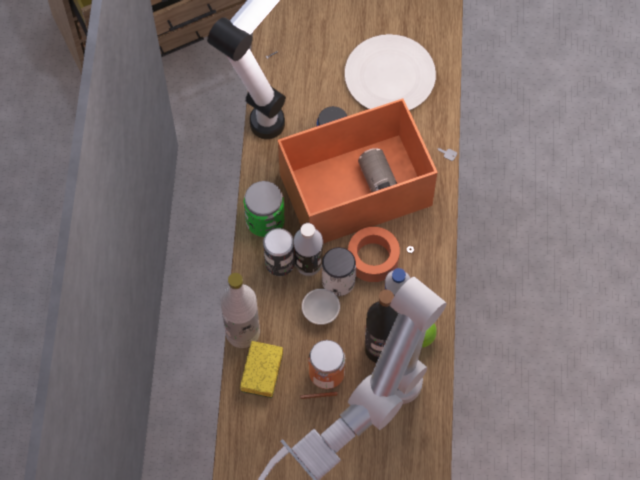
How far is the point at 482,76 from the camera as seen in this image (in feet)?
15.310

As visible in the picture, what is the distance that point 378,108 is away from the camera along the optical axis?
11.128 ft

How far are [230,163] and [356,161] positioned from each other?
1.084 metres

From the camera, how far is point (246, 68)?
318.9cm

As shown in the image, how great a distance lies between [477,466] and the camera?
4163 millimetres

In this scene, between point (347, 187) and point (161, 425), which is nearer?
point (347, 187)

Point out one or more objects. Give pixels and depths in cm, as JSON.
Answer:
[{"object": "bottle", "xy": [379, 325], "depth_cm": 313.9}]

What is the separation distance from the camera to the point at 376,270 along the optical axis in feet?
11.030

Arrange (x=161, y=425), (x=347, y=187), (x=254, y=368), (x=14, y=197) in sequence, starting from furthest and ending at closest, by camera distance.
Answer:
(x=14, y=197)
(x=161, y=425)
(x=347, y=187)
(x=254, y=368)

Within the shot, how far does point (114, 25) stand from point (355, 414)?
1.037 meters

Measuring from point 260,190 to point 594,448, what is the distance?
1.390m

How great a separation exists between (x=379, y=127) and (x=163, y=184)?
99.7 centimetres

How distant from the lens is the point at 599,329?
14.190ft

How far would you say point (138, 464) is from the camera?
407.7 cm

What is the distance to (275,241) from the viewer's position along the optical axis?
3311 mm

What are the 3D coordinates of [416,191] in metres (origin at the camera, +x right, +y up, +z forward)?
(0.215, 0.108, 3.374)

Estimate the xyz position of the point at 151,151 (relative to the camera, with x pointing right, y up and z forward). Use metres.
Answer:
(-0.446, 0.234, 4.011)

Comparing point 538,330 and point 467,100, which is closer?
point 538,330
